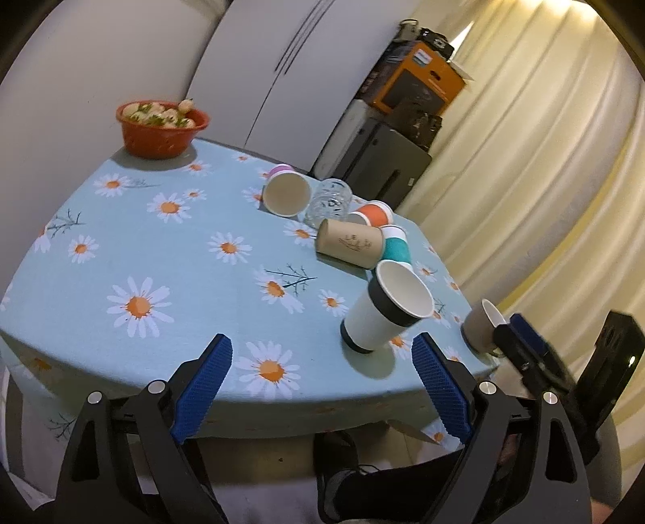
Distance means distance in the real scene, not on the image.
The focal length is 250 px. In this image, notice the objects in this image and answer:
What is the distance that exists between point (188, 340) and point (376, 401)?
0.217 m

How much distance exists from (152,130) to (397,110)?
1.297 metres

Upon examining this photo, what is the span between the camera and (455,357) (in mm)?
359

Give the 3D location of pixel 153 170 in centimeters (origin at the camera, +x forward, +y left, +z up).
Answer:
(30.6, 27.1, 15.8)

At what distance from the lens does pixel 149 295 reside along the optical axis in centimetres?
18.8

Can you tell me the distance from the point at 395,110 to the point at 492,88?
2.042 feet

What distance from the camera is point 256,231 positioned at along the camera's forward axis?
33.4cm

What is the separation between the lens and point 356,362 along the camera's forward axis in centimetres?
26.0

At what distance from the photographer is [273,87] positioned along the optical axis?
1.216 metres

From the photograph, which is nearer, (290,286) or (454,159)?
(290,286)

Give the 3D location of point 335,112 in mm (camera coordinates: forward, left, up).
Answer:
(1417, -78, 1045)

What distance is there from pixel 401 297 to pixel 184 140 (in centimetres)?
40.5

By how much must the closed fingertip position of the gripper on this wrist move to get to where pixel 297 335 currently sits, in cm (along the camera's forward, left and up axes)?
(11.7, 2.7, -3.3)

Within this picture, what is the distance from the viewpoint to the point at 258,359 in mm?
207

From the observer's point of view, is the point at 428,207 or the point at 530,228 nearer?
the point at 530,228

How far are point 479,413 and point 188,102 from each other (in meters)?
0.570

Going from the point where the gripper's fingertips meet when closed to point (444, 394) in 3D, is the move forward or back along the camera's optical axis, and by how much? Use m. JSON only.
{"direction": "back", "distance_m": 0.054}

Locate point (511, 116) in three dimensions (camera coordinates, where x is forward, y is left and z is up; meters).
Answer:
(0.801, -0.942, 0.769)

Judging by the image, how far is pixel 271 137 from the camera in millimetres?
1470

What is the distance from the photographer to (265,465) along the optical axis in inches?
17.14

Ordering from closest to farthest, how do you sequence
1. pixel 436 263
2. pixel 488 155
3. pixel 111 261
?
1. pixel 111 261
2. pixel 436 263
3. pixel 488 155

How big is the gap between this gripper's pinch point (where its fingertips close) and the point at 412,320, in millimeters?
125

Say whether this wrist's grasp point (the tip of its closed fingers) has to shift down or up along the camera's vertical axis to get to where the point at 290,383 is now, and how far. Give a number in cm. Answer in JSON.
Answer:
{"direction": "down", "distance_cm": 6.7}

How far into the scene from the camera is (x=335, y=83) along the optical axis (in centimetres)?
126.2

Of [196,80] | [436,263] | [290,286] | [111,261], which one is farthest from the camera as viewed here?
[196,80]

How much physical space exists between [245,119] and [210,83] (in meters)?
0.358

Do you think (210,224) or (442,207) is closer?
(210,224)
